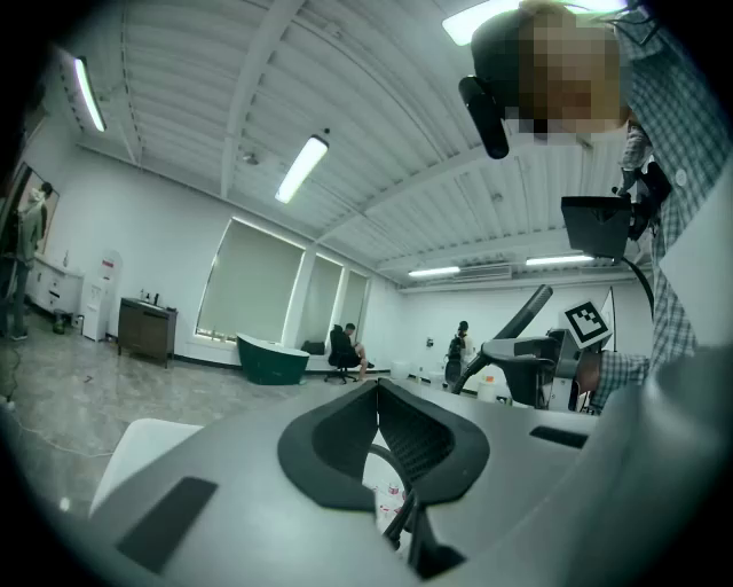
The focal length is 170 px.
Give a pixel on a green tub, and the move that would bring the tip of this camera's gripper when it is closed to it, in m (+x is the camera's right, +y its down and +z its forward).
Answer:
[272, 358], offset (-1.567, 0.980, 2.287)

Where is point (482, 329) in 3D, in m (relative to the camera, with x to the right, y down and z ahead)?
(2.741, 0.927, 3.824)

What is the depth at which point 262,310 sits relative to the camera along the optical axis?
3076mm

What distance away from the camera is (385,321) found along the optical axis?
5.024 metres

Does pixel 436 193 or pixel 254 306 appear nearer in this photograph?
pixel 436 193

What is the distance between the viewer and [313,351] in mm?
3628

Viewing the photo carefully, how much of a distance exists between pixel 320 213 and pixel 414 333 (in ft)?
13.282

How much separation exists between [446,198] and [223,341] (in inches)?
171.43

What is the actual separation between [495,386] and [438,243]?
3163mm

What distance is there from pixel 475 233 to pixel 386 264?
221.1 cm

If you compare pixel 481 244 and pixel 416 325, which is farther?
pixel 416 325

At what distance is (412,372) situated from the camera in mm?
4737

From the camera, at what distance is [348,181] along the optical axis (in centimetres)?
219.0

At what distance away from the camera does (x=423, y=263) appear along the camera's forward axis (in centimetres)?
370.6

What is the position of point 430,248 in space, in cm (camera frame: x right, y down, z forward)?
(124.1, -94.0, 353.7)

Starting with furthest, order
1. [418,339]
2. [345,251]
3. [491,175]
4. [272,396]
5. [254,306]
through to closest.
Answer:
1. [418,339]
2. [345,251]
3. [254,306]
4. [272,396]
5. [491,175]

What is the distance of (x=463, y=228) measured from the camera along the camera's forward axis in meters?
2.717

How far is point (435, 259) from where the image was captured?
3.472 metres
